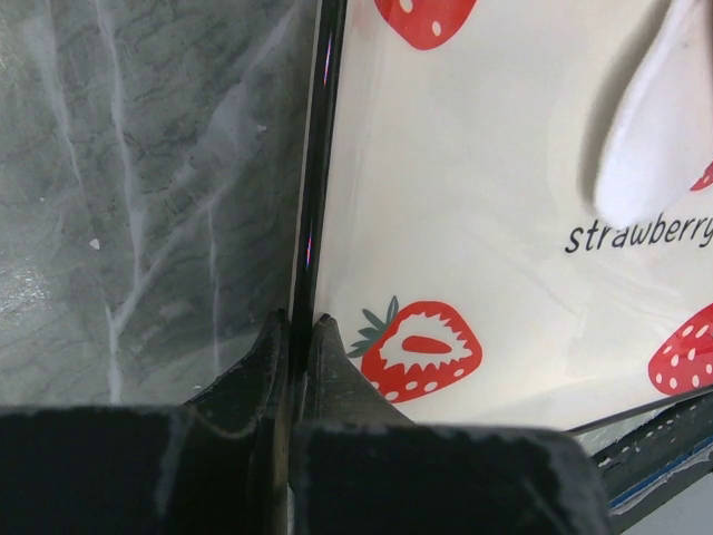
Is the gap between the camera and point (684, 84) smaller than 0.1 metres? No
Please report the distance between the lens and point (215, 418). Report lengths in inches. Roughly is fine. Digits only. 3
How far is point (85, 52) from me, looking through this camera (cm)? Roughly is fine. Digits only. 10
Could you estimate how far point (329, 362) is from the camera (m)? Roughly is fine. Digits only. 0.10
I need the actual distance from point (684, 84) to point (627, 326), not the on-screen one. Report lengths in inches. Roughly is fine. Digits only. 5
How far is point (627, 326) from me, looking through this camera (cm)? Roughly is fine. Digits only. 25
